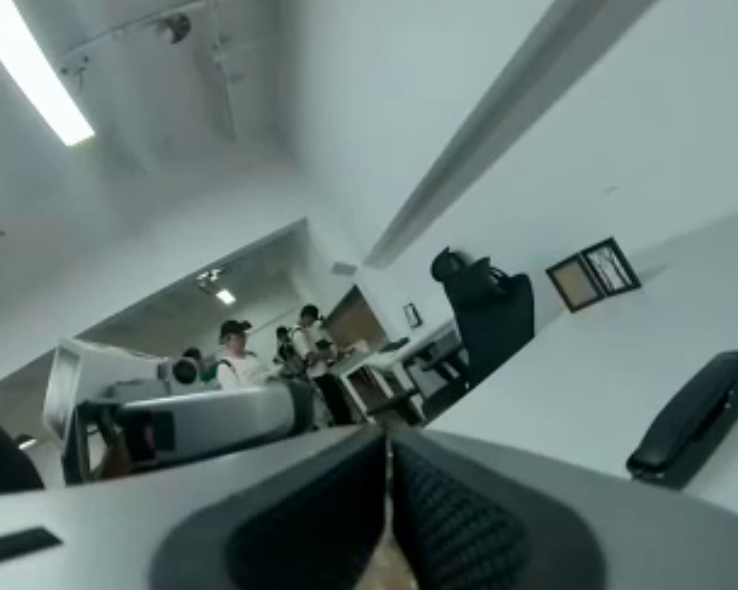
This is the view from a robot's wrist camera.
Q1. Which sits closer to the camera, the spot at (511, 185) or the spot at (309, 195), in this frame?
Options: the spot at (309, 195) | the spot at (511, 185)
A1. the spot at (511, 185)

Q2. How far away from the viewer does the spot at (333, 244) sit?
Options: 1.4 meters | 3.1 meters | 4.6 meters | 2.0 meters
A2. 3.1 meters

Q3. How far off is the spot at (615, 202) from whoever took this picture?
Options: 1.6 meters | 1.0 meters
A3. 1.0 meters

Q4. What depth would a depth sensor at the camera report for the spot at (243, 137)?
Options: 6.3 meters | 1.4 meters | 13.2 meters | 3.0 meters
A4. 3.0 meters

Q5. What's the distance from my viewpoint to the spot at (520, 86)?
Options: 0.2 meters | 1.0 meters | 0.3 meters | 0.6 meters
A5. 1.0 meters

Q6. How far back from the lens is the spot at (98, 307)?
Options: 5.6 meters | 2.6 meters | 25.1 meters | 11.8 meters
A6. 2.6 meters

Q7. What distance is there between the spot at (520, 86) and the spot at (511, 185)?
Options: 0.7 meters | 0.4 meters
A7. 0.4 meters

